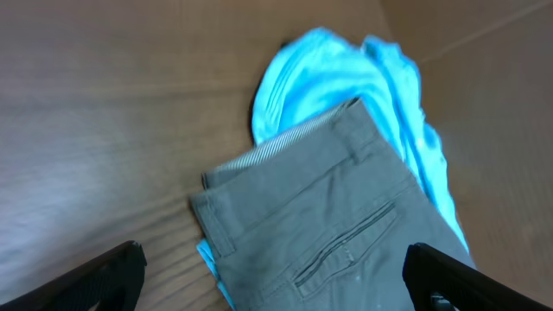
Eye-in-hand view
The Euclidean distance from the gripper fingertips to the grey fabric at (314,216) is 161 mm.
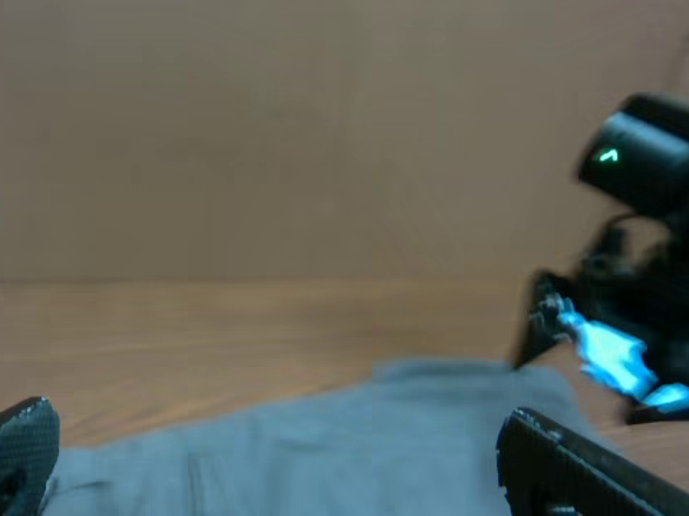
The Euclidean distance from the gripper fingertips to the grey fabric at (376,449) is 356 mm.
